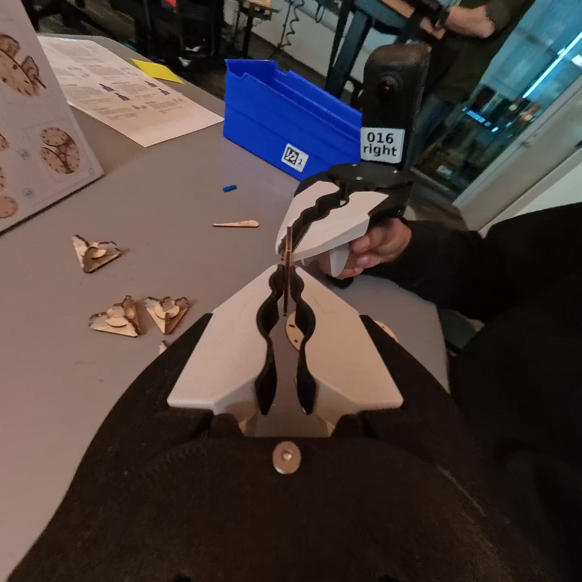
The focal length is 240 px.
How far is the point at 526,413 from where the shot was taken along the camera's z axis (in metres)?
0.203

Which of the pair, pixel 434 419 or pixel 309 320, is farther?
pixel 309 320

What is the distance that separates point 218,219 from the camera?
0.970 feet

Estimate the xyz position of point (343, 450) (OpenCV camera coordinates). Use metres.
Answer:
(0.011, 0.034, 0.051)

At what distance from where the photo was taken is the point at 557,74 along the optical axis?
10.640ft

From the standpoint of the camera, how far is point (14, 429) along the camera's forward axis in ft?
0.428

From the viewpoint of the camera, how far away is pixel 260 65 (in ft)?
1.440

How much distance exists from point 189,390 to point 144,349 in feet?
0.451

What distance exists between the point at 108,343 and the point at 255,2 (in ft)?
14.859

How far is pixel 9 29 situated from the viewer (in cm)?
17.1

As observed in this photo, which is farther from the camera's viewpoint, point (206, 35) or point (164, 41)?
point (206, 35)

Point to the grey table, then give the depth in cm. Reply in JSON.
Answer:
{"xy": [176, 189], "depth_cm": 29.9}

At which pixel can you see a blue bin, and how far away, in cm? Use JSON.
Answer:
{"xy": [289, 117], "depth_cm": 37.1}

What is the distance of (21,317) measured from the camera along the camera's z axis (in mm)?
161

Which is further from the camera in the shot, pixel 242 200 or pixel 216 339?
pixel 242 200

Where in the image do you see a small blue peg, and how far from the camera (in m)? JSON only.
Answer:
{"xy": [229, 188], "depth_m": 0.337}

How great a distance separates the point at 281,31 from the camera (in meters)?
4.167

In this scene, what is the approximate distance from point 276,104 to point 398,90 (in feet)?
0.801

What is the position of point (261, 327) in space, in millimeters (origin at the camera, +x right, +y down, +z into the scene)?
(-11, 13, 90)

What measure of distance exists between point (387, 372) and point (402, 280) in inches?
12.12
